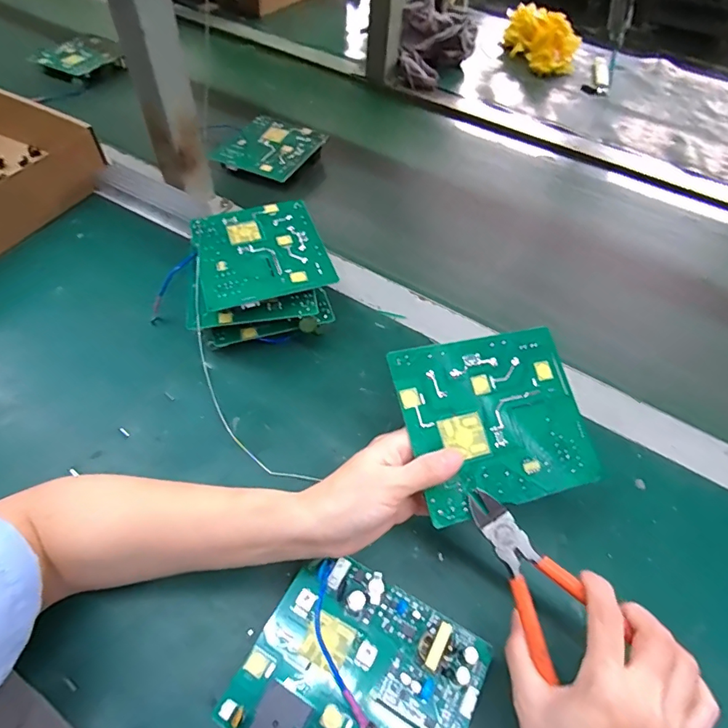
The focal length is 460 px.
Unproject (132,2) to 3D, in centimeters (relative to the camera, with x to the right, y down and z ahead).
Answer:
(-19.7, -30.7, 39.3)

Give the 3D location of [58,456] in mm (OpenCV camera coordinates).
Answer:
(-248, 75, 375)

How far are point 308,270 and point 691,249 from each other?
506mm

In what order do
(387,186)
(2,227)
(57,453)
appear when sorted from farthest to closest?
1. (387,186)
2. (2,227)
3. (57,453)

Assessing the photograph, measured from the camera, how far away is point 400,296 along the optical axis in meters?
0.502

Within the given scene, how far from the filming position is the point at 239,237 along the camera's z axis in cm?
44.0

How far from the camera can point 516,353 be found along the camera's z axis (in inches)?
13.19

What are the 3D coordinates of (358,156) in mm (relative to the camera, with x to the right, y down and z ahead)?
(-8, -299, 667)

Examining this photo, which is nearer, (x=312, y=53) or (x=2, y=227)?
(x=2, y=227)

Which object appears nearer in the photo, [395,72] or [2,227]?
[2,227]

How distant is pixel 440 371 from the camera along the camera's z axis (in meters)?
0.315

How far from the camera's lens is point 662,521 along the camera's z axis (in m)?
0.372

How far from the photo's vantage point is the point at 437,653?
0.891 ft

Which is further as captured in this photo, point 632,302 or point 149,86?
point 632,302

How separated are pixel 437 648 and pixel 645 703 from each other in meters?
0.105

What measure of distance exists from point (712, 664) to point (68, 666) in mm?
424

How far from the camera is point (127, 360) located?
43.4cm

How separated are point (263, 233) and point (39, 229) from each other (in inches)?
11.20

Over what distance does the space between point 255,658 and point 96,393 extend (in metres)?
0.263

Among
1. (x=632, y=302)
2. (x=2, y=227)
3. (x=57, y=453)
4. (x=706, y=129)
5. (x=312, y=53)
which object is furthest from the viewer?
(x=312, y=53)

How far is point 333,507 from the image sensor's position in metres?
0.265

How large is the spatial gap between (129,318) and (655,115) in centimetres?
87.8

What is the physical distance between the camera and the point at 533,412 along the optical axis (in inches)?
12.75
